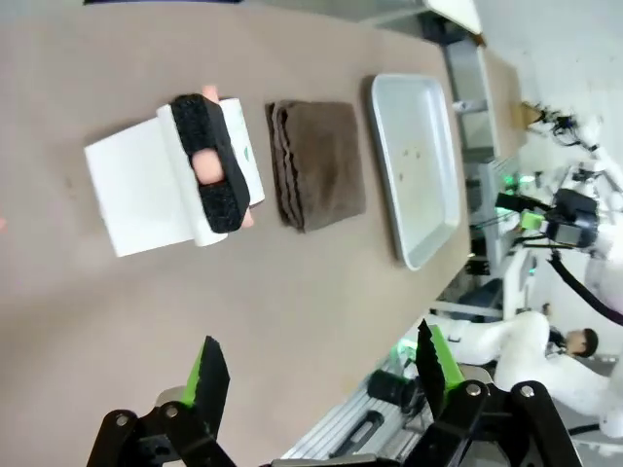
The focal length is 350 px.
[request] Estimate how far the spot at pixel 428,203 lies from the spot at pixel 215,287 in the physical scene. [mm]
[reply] 529
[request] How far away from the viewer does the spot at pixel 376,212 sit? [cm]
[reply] 58.2
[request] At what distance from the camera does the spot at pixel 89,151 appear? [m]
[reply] 0.250
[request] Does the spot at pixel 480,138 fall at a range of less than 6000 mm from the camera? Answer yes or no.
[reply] Yes.
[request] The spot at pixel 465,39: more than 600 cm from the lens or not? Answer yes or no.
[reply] No.
